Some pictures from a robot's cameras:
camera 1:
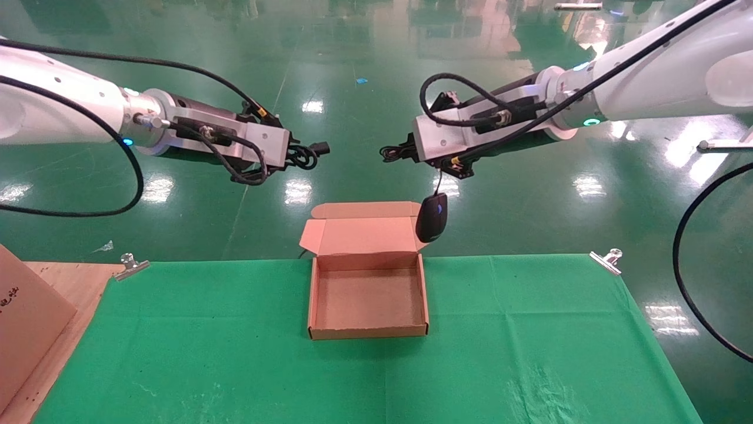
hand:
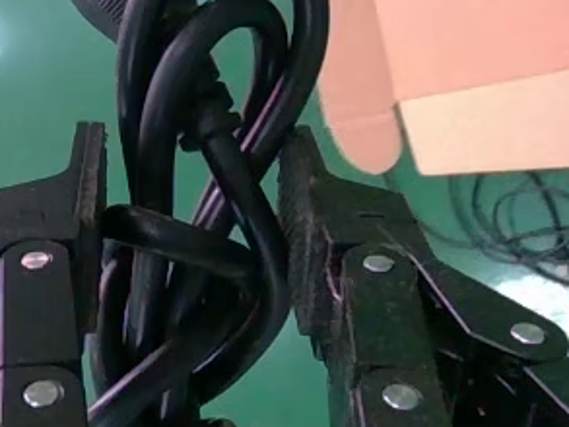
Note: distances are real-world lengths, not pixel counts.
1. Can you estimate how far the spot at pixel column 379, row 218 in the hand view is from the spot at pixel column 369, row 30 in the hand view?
roughly 0.366 metres
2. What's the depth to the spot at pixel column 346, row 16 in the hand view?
roughly 0.501 metres
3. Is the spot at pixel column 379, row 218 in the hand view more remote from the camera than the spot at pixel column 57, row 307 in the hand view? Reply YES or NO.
YES
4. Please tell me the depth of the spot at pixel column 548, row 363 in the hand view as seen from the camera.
roughly 0.113 metres
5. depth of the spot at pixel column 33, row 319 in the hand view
roughly 0.105 metres
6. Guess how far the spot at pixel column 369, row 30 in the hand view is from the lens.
roughly 0.492 metres
